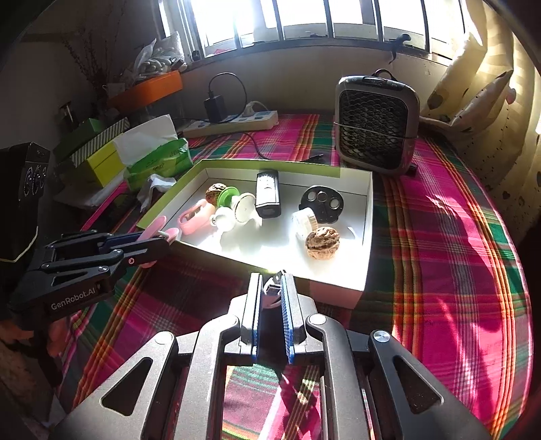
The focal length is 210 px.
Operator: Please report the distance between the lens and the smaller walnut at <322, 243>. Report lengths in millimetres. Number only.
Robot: 167
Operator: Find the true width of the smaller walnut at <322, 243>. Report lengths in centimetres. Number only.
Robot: 2.9
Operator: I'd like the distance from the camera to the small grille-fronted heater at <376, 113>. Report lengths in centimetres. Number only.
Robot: 20.3
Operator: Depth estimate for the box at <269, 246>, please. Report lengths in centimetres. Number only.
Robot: 20.5
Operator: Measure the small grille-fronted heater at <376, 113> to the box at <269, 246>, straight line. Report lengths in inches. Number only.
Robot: 8.1
